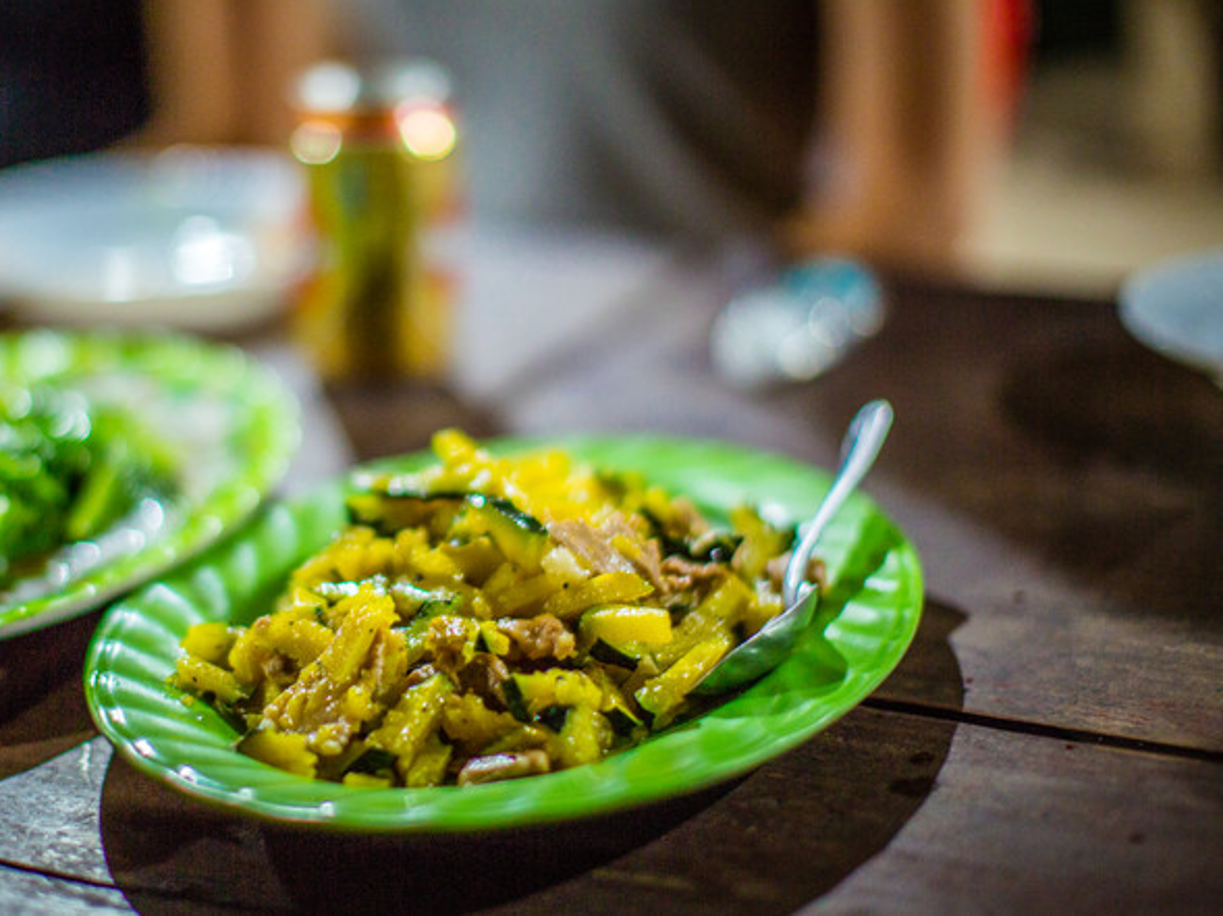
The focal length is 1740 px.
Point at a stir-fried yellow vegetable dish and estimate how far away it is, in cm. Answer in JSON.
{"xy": [488, 622], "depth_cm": 47.0}
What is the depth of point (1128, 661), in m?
0.507
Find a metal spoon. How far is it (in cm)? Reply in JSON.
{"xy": [802, 555], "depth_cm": 50.5}
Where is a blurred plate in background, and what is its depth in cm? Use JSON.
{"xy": [131, 239], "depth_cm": 94.9}
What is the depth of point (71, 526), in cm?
62.5
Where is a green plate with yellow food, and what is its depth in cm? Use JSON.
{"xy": [497, 638], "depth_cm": 46.3}
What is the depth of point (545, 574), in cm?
47.7
